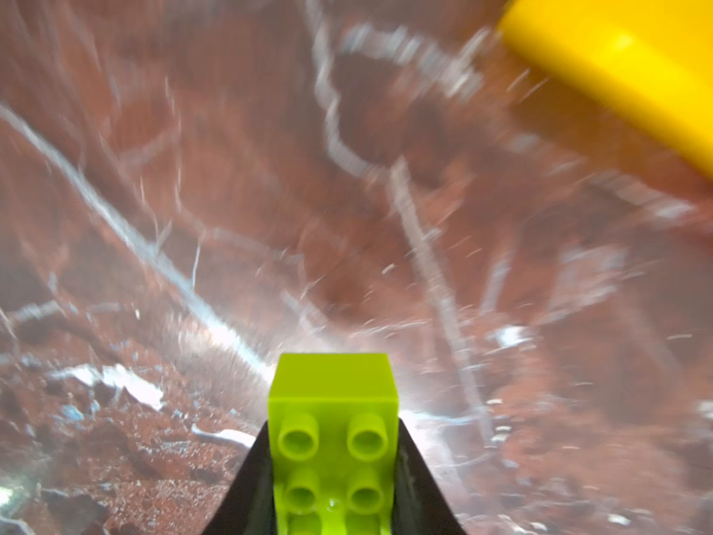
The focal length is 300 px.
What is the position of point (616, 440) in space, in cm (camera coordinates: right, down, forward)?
(13.1, 8.2, 16.3)

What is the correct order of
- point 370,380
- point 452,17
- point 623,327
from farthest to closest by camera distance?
point 623,327
point 452,17
point 370,380

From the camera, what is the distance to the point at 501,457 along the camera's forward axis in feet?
0.530

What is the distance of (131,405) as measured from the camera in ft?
0.469

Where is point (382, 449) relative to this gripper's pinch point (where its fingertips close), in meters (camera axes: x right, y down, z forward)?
(0.014, -0.008, -0.019)

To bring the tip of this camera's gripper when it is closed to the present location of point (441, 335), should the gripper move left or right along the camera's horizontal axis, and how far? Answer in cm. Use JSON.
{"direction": "right", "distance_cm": 4.7}

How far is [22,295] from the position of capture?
0.128m

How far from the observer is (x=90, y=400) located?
5.55 inches

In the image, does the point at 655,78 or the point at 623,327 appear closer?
the point at 655,78

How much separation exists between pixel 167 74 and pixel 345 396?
0.129m

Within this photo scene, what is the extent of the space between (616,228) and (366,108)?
0.385ft

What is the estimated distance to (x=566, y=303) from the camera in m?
0.144

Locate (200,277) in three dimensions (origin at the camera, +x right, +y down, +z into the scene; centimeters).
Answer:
(-7.1, 0.4, 13.1)

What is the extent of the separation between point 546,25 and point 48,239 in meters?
0.202

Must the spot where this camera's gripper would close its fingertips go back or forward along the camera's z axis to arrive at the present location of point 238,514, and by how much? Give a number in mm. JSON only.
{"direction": "back", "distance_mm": 35}

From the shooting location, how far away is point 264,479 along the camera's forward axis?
0.226 feet

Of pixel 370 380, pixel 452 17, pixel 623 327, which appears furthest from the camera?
pixel 623 327

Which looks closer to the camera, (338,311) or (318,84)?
(318,84)

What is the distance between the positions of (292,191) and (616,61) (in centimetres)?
11.1

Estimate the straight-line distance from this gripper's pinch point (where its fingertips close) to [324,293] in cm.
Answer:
5.8

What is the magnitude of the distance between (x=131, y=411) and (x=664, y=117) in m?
0.242

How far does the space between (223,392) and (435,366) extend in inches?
4.10

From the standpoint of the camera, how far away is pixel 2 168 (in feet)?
0.378

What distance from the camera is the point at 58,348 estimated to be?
0.134 meters

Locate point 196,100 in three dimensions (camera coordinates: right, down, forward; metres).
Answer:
(-0.064, -0.062, 0.115)

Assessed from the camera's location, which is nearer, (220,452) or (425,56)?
(425,56)

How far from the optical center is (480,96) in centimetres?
12.2
